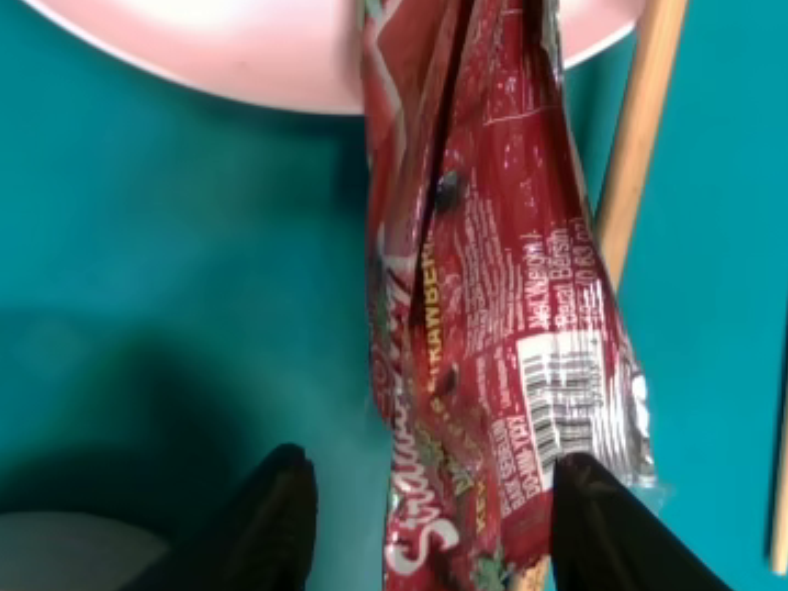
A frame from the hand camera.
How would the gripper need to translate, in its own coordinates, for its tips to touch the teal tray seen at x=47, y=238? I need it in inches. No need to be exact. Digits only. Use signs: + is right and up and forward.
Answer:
-3, 0, 2
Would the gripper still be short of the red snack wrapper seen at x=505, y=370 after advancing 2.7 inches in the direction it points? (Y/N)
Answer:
N
